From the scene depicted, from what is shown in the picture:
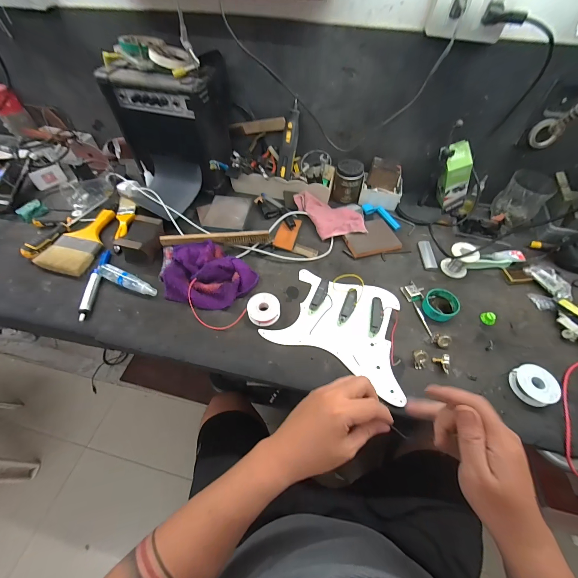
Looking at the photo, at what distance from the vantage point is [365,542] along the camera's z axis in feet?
1.300

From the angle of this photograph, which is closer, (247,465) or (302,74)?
(247,465)

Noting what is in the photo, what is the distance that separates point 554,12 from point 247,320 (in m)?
0.745

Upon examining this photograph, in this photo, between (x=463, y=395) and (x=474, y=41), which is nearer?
(x=463, y=395)

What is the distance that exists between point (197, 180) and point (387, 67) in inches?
19.42

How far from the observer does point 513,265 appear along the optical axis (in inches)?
23.47

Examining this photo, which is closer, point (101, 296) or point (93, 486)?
point (101, 296)

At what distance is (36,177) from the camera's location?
73.9cm

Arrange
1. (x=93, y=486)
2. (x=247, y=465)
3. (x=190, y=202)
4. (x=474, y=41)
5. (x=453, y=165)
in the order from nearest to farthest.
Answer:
(x=247, y=465), (x=474, y=41), (x=453, y=165), (x=190, y=202), (x=93, y=486)

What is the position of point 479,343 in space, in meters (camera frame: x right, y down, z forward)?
(0.357, 0.102, 0.503)

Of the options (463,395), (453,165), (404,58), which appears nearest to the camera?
(463,395)

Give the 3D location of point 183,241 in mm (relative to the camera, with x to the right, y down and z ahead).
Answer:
(-233, -104, 596)

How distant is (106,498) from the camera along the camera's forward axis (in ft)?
3.106

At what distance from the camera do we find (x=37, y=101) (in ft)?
2.609

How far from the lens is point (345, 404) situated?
31.9 cm

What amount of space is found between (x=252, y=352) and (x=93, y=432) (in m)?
1.054

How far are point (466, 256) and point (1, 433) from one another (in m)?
1.701

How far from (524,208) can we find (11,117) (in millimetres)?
1457

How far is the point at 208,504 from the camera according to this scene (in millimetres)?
327

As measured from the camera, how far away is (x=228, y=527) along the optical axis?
30.9 centimetres

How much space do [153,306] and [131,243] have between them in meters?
0.137

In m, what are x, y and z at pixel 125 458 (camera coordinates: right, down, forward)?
(-0.615, 0.639, 1.014)

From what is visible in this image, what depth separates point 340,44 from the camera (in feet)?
1.771
